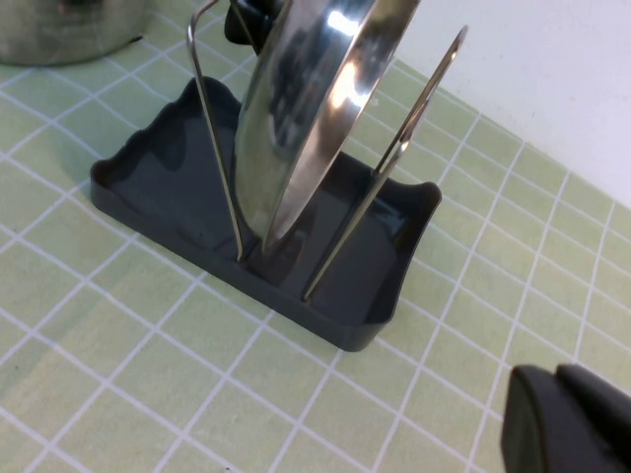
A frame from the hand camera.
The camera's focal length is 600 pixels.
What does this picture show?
A shiny metal lid stands upright in a dark holder with metal wire supports on a green tiled surface, with part of a metal pot behind it and a dark gripper at the lower right edge.
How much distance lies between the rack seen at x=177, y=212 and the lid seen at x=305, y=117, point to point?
approximately 6.7 in
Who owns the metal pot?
The photo can't tell that.
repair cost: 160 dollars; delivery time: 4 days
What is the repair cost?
160 dollars
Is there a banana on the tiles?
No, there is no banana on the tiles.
